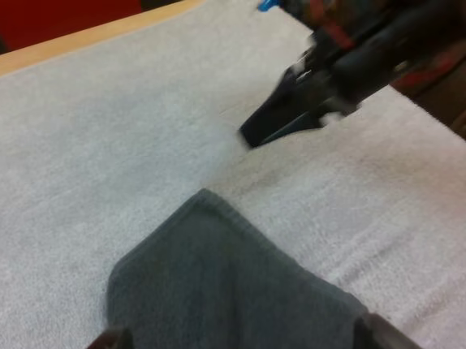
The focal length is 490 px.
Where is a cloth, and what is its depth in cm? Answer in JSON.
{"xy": [221, 312], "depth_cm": 44.5}
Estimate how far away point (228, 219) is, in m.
0.506
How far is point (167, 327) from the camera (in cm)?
43.0
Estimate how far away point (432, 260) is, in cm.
51.2
